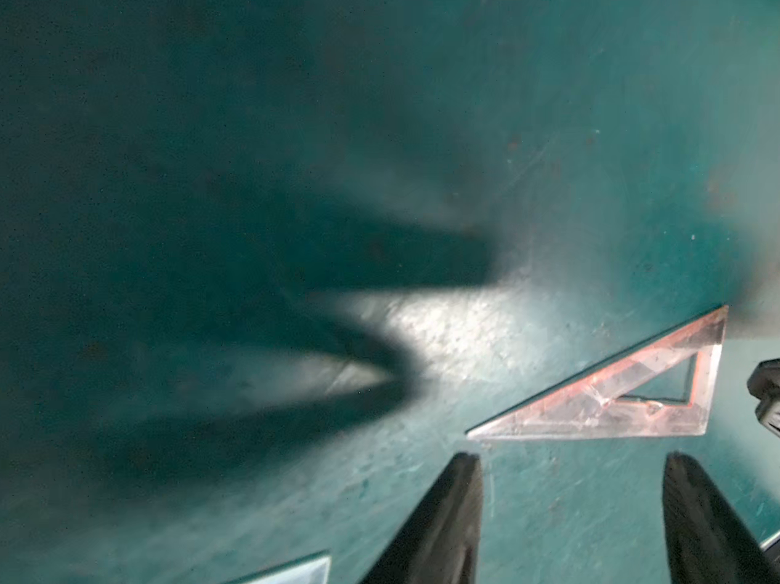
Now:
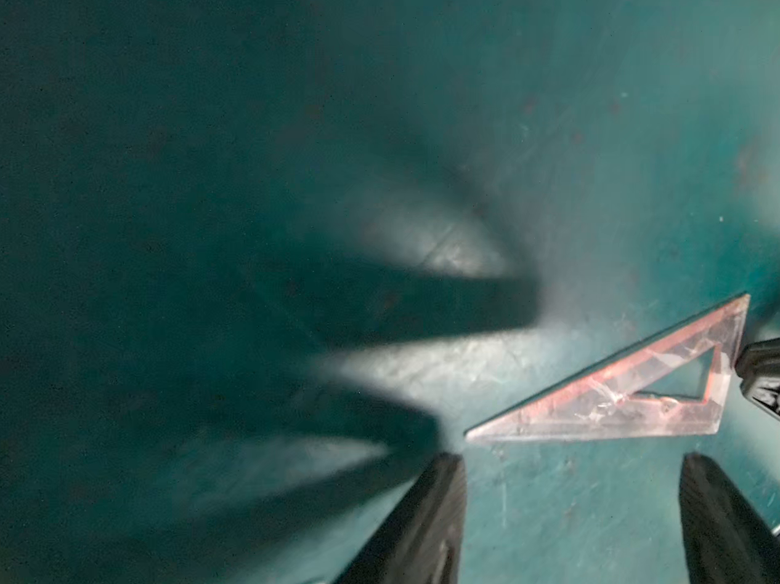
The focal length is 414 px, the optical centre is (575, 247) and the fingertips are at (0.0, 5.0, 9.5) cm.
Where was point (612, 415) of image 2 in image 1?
[600, 417]
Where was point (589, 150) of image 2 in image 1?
[567, 178]
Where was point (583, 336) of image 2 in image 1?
[565, 342]
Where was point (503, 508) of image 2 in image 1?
[491, 498]
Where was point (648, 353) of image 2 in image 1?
[632, 360]
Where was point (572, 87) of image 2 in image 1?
[550, 125]
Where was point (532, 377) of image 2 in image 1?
[516, 377]
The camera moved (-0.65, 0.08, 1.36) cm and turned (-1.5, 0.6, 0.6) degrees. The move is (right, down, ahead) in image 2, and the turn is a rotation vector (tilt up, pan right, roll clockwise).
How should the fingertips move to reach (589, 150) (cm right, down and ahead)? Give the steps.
Match in image 1: (567, 178)
Lens distortion: small
With the camera's turn undone = (567, 178) rotated by (1.5, -0.6, -0.6) degrees = (562, 167)
Disparity in x = 562 - 589 = -27 px
Pixels from centre = 562 - 575 = -13 px
Depth = (focal length * move right - pixels from centre * move ahead) / disparity = (414 * (-0.65) - (-13) * 1.36) / (-27) = (-269.1 - (-17.68)) / (-27) = -251.42 / (-27) = 9.3 cm
Right of the camera ≈ 0.3 cm
Down from the camera ≈ -2.0 cm
Offset = (right, down, depth) - fingertips = (0.3, -2.0, 9.3) - (0.0, 5.0, 9.5) = (0.3, -7.0, -0.2) cm
Would the fingertips close on that exact spot? no
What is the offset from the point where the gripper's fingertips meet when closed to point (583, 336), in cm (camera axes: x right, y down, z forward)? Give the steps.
Match in image 1: (565, 342)
Lens distortion: small
With the camera's turn undone = (565, 342) rotated by (1.5, -0.6, -0.6) degrees = (562, 331)
Disparity in x = 562 - 583 = -21 px
Pixels from centre = 562 - 575 = -13 px
Depth = (focal length * move right - pixels from centre * move ahead) / disparity = (414 * (-0.65) - (-13) * 1.36) / (-21) = (-269.1 - (-17.68)) / (-21) = -251.42 / (-21) = 12.0 cm
Right of the camera ≈ 0.2 cm
Down from the camera ≈ 2.4 cm
Offset = (right, down, depth) - fingertips = (0.2, 2.4, 12.0) - (0.0, 5.0, 9.5) = (0.2, -2.6, 2.5) cm
Would the fingertips close on that exact spot? no
